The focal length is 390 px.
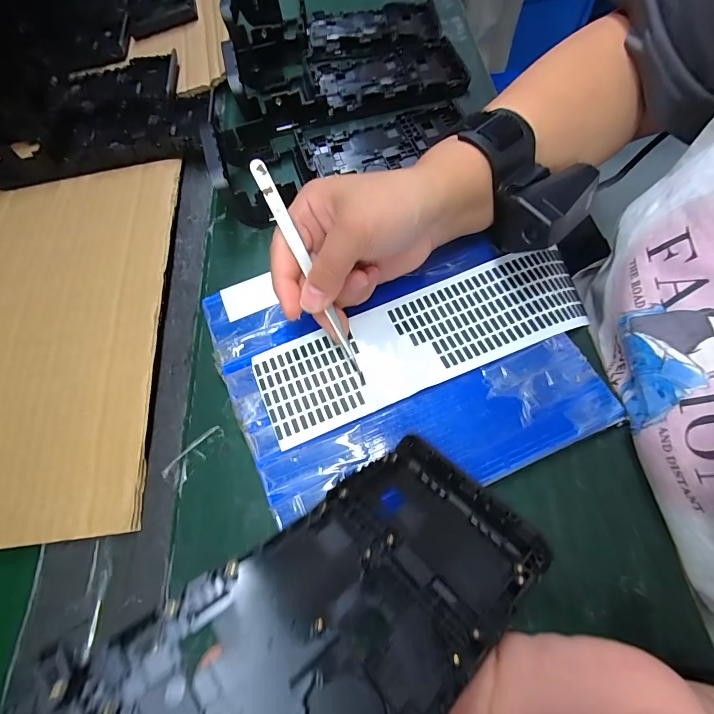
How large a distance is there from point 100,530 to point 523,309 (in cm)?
28.3

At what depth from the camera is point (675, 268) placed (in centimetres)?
19.7

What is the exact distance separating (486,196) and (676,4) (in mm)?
144

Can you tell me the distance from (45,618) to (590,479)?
30.5 cm

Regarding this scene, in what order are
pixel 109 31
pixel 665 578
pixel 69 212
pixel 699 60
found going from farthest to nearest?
pixel 109 31 → pixel 69 212 → pixel 699 60 → pixel 665 578

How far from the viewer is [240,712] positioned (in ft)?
0.341

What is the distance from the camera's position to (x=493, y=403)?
0.228m

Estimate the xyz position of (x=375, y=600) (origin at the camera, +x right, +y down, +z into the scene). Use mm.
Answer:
(6, 81, 129)

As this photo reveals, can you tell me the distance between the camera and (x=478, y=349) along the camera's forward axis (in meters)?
0.239

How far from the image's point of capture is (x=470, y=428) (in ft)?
0.726

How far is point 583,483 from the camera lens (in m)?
0.213

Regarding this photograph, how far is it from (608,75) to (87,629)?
1.442 feet

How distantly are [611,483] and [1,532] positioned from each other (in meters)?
0.345

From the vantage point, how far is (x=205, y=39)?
45.5 centimetres

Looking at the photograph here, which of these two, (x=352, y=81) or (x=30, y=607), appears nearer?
(x=30, y=607)

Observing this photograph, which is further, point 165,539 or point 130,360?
point 130,360

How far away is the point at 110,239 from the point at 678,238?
0.368 metres

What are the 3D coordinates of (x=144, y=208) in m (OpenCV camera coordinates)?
(-0.170, -0.119, 0.309)

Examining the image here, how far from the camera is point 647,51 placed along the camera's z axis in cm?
23.3

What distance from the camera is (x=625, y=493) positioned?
21.0 cm

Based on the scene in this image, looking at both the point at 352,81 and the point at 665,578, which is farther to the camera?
the point at 352,81

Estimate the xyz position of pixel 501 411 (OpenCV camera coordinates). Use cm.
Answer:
(8.5, 3.2, 22.6)

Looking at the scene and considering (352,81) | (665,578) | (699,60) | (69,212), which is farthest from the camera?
(352,81)
